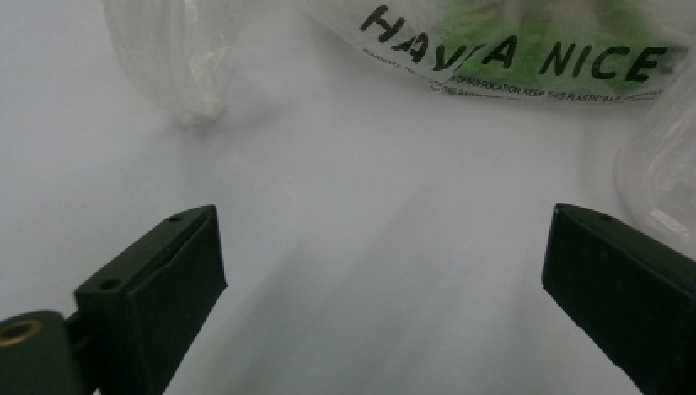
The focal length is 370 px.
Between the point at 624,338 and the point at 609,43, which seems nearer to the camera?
the point at 624,338

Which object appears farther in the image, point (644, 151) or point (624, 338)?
point (644, 151)

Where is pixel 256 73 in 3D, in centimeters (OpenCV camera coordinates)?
(-4.5, -6.1, 18.0)

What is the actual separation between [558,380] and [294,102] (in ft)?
0.509

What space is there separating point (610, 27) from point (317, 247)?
0.517ft

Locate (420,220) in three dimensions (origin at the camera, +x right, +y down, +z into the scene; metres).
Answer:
(0.030, 0.009, 0.151)

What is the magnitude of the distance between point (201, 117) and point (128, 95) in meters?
0.038

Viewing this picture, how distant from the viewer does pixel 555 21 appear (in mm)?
156

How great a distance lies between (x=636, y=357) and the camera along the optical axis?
68 mm

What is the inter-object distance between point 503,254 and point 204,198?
12.3 centimetres

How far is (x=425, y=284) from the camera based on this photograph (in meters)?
0.140

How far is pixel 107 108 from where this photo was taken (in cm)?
16.3

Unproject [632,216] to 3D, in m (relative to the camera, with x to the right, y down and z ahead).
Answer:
(0.126, 0.009, 0.160)

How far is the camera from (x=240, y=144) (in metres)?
0.161

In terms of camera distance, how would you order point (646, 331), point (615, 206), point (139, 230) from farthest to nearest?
point (615, 206) > point (139, 230) > point (646, 331)

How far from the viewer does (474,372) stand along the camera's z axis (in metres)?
0.127

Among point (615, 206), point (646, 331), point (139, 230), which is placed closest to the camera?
point (646, 331)

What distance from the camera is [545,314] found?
0.138 metres

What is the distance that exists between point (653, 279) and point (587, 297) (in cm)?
1.7

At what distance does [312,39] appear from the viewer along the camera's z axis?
194 millimetres

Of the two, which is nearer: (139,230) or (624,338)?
(624,338)

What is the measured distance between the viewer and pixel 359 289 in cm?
13.7

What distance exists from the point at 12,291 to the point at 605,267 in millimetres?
178
